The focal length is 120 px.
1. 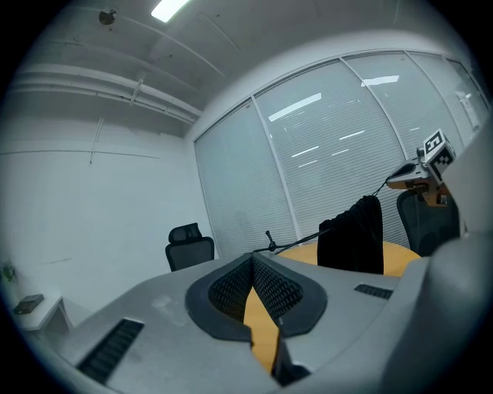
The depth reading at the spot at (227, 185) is 132.7 cm.
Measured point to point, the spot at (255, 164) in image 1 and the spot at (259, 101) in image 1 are 72.5 cm apart.
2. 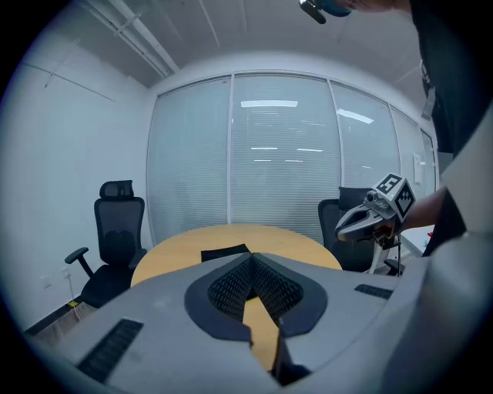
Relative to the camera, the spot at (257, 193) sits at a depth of 105.0 cm.
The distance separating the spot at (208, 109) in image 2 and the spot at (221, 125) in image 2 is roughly 26.8 cm.
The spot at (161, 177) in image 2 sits 113.5 cm from the camera.
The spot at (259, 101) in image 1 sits 105.7 cm from the camera.
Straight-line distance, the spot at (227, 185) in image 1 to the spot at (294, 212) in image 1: 78.3 cm.
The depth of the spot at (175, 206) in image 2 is 114.8 cm.
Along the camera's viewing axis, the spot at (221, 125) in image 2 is 102.3 cm out.
